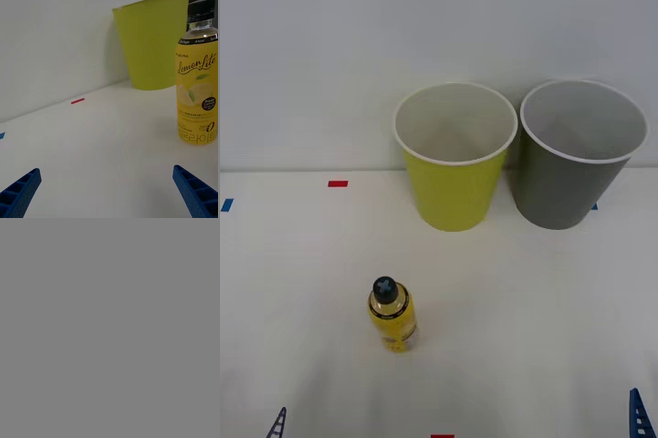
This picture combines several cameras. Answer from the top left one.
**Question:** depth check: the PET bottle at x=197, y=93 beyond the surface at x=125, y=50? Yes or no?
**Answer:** no

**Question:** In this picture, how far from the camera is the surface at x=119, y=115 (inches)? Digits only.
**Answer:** 17.5

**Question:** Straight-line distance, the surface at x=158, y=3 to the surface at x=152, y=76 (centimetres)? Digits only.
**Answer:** 17.1

